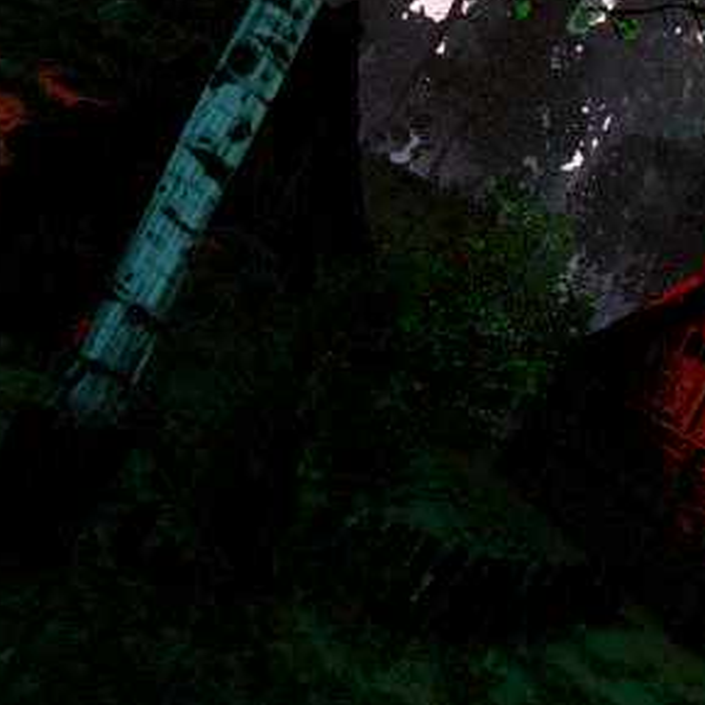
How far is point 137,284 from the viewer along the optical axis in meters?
7.04

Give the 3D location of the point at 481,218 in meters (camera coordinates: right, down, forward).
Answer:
(6.39, -6.53, 36.91)

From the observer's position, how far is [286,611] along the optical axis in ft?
27.4

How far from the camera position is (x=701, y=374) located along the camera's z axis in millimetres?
17796

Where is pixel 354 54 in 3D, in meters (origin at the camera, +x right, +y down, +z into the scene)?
(0.13, -5.75, 15.01)

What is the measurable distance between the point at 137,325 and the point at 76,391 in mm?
756

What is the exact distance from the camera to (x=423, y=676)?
9430 millimetres

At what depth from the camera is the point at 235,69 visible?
6.87 meters

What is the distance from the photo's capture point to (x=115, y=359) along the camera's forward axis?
7125 millimetres

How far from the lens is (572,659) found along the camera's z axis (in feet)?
39.6

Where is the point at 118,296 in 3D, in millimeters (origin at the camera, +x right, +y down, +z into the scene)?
(-1945, -501, 7077)

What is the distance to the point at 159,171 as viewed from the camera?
530 inches

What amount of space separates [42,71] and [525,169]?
62371 millimetres

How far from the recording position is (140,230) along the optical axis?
709 cm

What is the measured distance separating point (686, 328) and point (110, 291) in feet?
55.3
